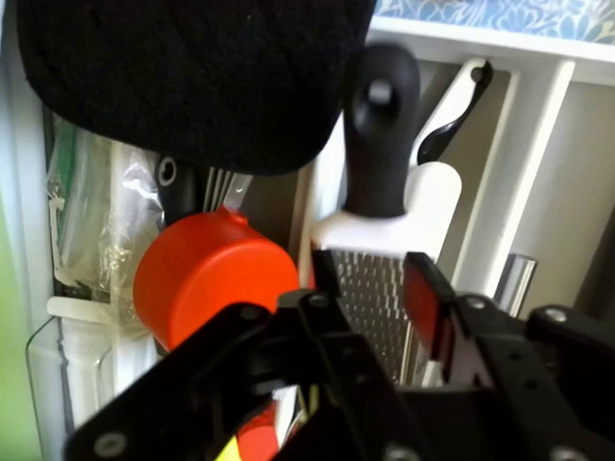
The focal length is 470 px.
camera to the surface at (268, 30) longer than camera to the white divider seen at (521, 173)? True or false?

False.

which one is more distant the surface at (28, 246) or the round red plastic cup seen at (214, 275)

The surface at (28, 246).

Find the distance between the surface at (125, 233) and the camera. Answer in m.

Approximately 0.28 m.

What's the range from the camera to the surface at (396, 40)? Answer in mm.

Approximately 236 mm.

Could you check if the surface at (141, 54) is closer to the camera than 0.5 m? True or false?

True.

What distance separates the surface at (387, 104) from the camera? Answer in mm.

Approximately 176 mm.

